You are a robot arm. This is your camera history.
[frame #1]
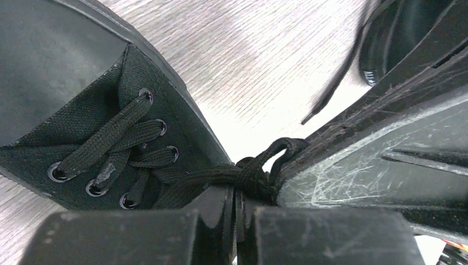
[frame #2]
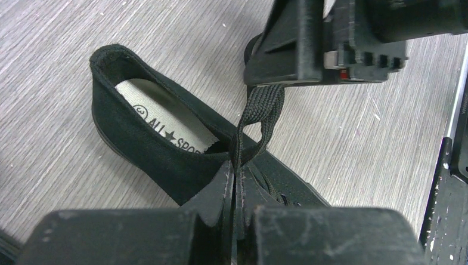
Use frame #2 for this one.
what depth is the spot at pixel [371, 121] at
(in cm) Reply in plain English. The depth of the spot at pixel [371, 121] is 28.3 centimetres.
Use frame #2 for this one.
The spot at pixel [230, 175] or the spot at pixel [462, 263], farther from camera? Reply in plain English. Checking the spot at pixel [230, 175] against the spot at pixel [462, 263], the farther from the camera turns out to be the spot at pixel [462, 263].
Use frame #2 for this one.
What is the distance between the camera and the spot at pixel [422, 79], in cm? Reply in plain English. The distance from the camera to the spot at pixel [422, 79] is 32.3 centimetres.
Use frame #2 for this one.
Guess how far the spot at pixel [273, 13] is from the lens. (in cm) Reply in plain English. The camera is separated from the spot at pixel [273, 13] by 17.7 centimetres.
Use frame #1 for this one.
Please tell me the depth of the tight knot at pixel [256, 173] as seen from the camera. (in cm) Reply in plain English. The tight knot at pixel [256, 173] lies at roughly 9.6 centimetres from the camera.
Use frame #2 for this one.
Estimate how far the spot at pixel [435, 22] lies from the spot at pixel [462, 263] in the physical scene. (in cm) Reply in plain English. The spot at pixel [462, 263] and the spot at pixel [435, 22] are 29.2 centimetres apart.
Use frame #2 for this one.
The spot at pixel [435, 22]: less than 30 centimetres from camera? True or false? True.
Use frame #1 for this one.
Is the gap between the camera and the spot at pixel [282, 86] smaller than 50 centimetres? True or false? True.
